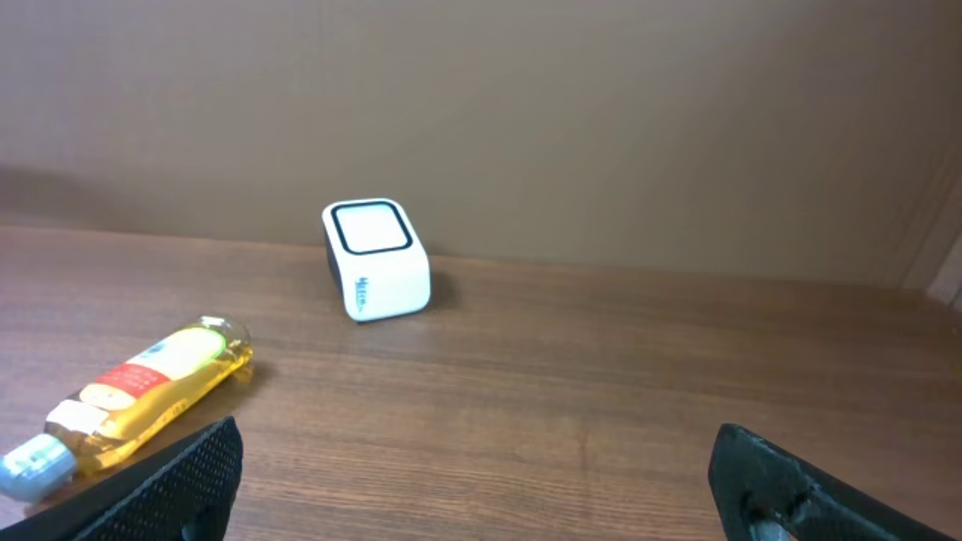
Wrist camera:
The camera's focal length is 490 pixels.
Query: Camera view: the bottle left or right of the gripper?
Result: From the hand's current position, the bottle is to the left.
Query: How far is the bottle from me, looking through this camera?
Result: The bottle has a depth from the camera of 30.0 cm.
